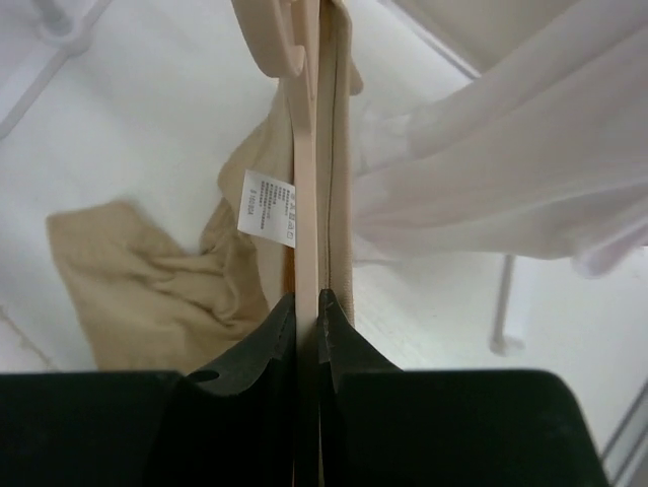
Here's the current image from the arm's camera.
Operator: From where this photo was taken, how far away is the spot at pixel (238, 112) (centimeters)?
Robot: 57.6
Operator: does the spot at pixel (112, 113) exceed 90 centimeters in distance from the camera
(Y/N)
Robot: N.
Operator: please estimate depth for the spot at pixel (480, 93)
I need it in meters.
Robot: 0.436
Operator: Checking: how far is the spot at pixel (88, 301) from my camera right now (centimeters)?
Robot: 49.6
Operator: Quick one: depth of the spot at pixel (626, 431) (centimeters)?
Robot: 55.5
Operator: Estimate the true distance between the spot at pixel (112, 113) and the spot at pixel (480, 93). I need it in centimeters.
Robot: 48.0
